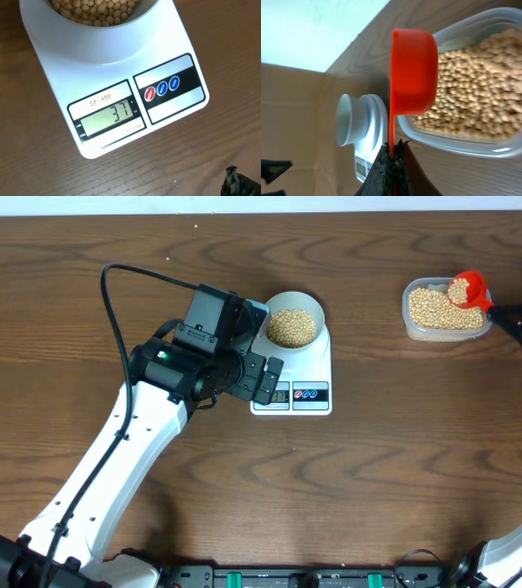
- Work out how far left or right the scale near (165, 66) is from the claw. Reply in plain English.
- 65 mm to the right to line up with the scale near (165, 66).
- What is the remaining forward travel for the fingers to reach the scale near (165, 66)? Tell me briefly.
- 182 mm more.
